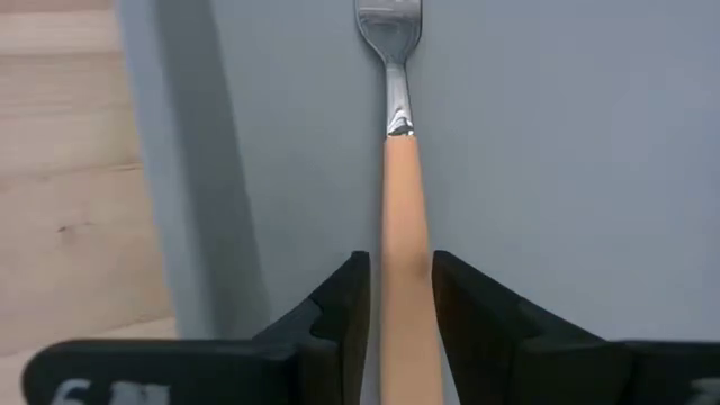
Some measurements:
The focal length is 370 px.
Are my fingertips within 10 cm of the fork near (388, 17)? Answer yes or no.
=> yes
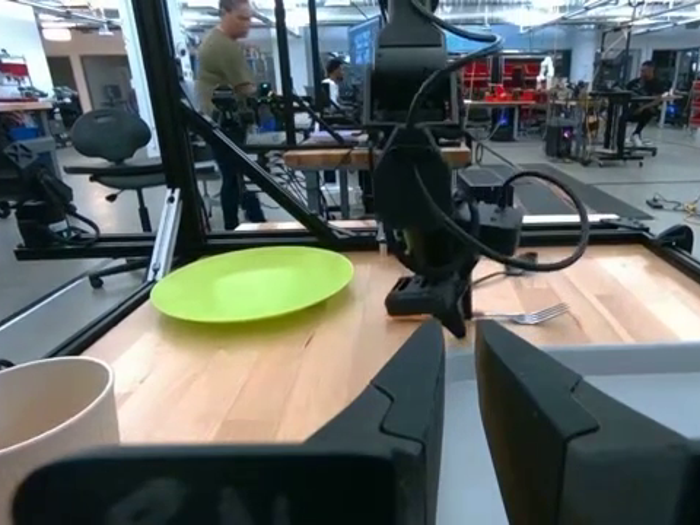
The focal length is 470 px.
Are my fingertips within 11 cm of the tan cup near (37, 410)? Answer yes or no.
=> no
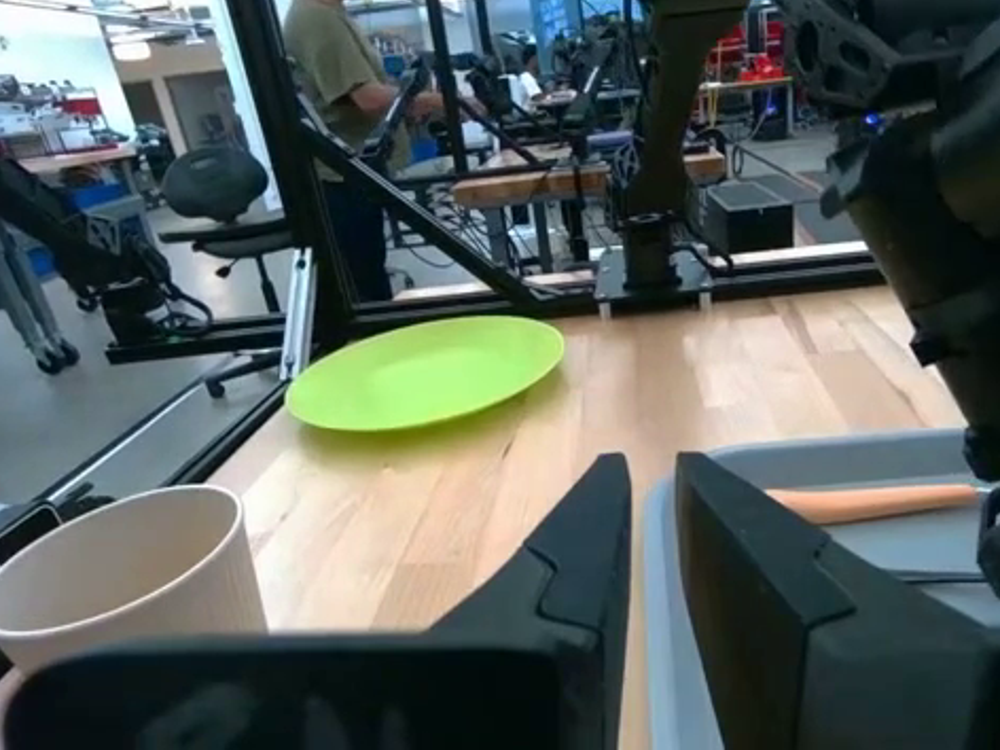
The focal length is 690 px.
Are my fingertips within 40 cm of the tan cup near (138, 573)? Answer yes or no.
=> yes
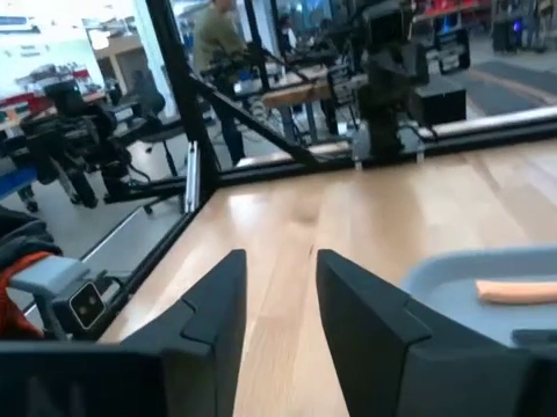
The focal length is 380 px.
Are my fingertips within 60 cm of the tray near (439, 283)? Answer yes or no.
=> yes
